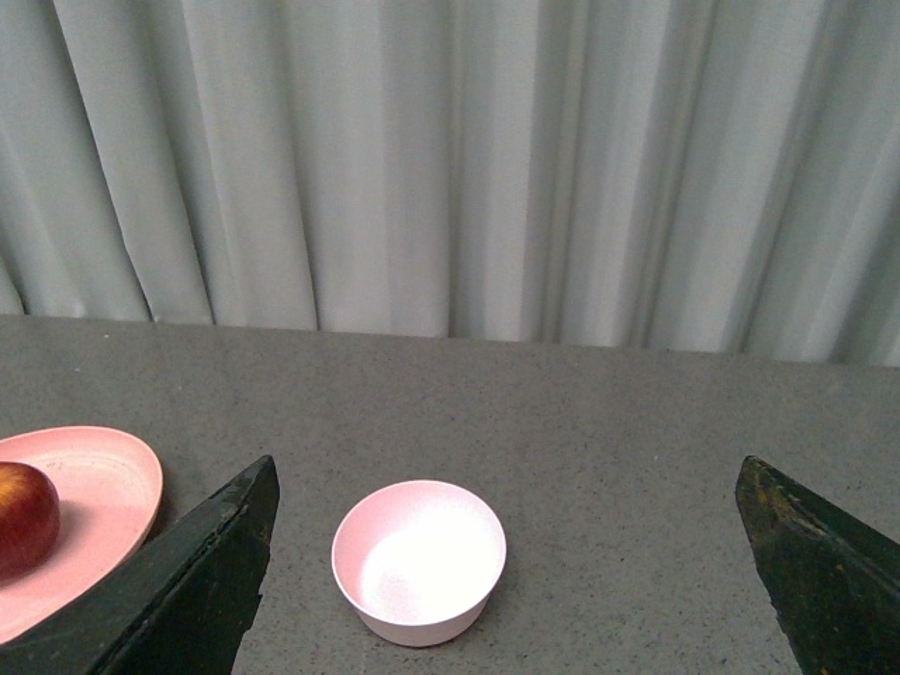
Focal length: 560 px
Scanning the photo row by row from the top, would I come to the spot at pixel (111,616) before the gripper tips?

No.

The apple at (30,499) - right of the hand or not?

No.

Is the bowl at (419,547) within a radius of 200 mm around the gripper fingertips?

No.

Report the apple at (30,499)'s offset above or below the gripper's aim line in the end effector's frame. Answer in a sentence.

Viewed through the wrist-mounted camera, the apple at (30,499) is displaced vertically from the gripper's boresight by 222 mm down.

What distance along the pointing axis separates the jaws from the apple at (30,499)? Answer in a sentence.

The fingertips would draw level with the apple at (30,499) after a forward move of 207 mm.

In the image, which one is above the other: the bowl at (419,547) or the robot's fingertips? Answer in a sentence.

The robot's fingertips appear above the bowl at (419,547) in the image.

